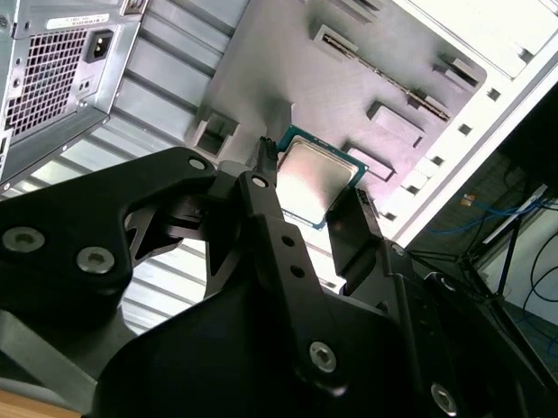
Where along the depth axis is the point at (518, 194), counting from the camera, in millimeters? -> Estimated at 1331 mm.
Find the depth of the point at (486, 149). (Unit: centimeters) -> Looks like 36.4 cm.
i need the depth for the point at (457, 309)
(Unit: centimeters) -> I'd estimate 10.7 cm.
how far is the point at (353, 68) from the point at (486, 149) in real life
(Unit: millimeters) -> I'd say 167 mm.
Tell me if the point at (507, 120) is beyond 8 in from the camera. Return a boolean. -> true
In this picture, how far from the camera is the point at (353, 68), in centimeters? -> Maybe 31.9 cm.
